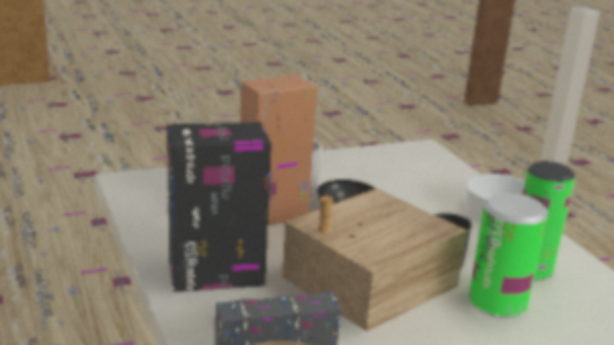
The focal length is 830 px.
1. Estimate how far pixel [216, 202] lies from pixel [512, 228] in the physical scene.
30.6 centimeters
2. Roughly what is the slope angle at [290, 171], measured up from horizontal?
90 deg
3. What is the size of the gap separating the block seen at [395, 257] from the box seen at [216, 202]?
2.2 centimeters
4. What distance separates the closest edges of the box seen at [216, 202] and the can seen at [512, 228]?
22.6 centimeters
